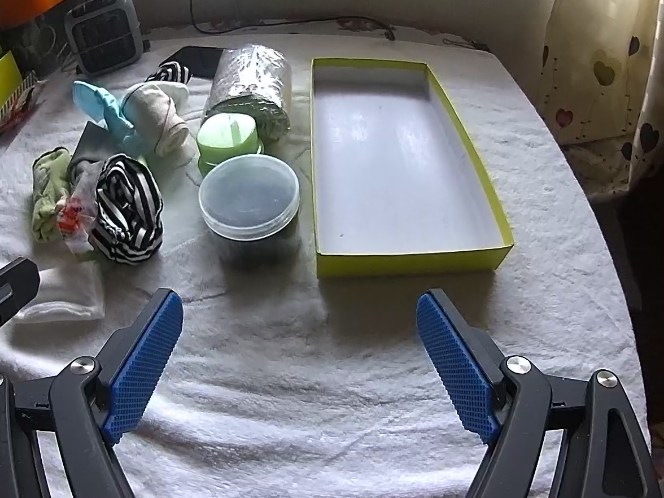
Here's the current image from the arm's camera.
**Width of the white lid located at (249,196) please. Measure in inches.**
2.7

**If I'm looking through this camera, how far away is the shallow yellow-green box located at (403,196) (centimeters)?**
29.8

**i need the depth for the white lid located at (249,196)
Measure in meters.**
0.231

